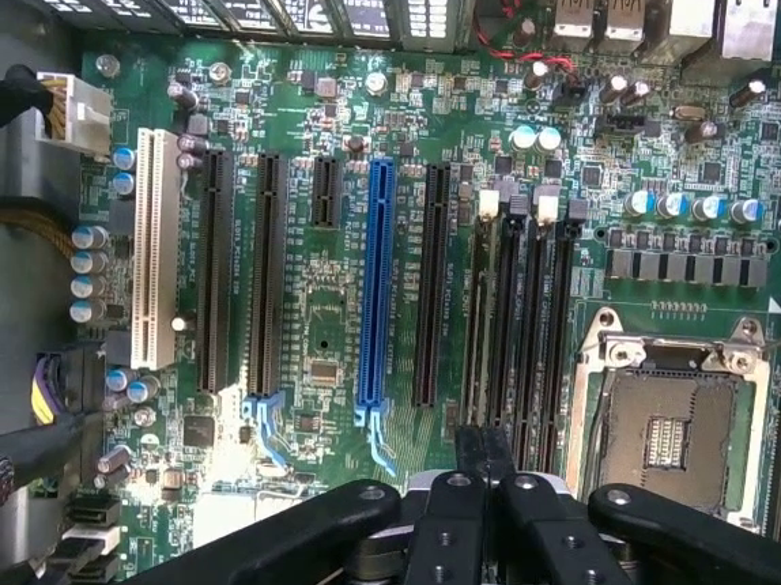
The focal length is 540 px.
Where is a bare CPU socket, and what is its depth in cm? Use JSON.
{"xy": [672, 431], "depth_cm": 20.7}
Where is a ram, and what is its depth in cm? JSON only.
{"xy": [479, 314], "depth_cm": 20.2}
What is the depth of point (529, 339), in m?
0.20
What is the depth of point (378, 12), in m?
0.18
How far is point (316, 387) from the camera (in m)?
0.21
